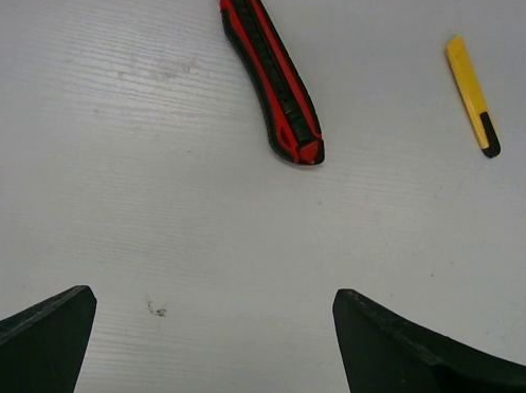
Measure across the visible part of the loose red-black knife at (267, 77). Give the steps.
True span ~ 3.3 cm
Endpoints: (253, 83), (294, 66)
Apparent span = sqrt((294 - 253)**2 + (83 - 66)**2) = 44 px
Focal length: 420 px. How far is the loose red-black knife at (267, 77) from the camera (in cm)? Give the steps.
Distance from the camera = focal length * true span / apparent span = 420 * 3.3 / 44 = 31.5 cm
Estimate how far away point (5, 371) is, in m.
0.092
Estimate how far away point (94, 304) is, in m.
0.152
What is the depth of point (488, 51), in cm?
33.3
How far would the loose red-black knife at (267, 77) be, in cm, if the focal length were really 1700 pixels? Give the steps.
Distance from the camera = focal length * true span / apparent span = 1700 * 3.3 / 44 = 127.5 cm
